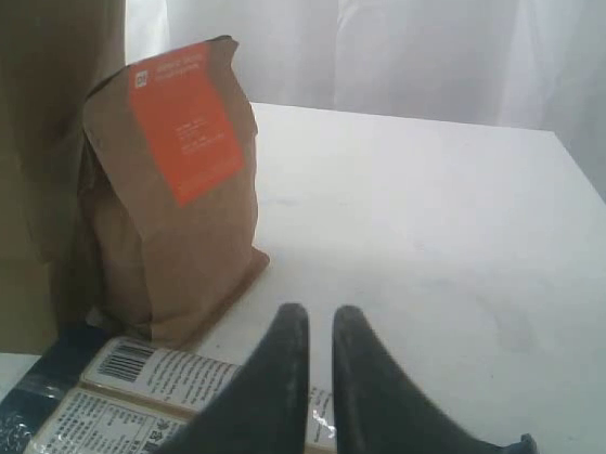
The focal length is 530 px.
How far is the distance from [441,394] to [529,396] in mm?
57

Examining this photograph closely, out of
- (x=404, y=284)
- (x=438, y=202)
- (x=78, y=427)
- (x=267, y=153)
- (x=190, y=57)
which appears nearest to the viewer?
(x=78, y=427)

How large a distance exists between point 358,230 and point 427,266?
74mm

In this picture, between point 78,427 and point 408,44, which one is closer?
point 78,427

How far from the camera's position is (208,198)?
34.0 centimetres

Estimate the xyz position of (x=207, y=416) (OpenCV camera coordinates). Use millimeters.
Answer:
(-13, 26, 76)

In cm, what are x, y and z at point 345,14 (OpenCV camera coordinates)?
(5.9, -29.7, 73.5)

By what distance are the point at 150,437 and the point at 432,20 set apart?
25.39 inches

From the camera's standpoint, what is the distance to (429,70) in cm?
76.5

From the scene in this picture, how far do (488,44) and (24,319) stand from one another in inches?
26.06

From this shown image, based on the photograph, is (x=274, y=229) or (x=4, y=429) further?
(x=274, y=229)

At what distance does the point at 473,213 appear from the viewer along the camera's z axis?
20.82 inches

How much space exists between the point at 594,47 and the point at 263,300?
2.014ft

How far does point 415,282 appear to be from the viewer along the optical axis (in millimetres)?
431

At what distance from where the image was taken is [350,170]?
1.939ft

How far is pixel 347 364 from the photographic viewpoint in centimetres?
9.2

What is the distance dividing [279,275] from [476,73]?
0.501 meters

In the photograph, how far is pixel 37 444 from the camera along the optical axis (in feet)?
0.922

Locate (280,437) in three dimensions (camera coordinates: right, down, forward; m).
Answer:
(-0.003, 0.027, 0.070)

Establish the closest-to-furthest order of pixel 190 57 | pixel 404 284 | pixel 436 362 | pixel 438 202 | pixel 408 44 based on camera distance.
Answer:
pixel 190 57
pixel 436 362
pixel 404 284
pixel 438 202
pixel 408 44

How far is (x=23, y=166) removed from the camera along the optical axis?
10.96 inches

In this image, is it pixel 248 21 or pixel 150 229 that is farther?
pixel 248 21

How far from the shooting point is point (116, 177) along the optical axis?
11.22 inches
